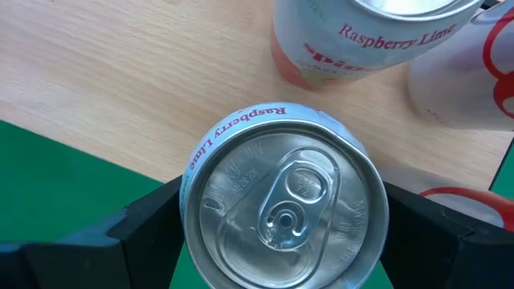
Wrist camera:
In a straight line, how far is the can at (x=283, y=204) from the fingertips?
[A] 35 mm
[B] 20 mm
A
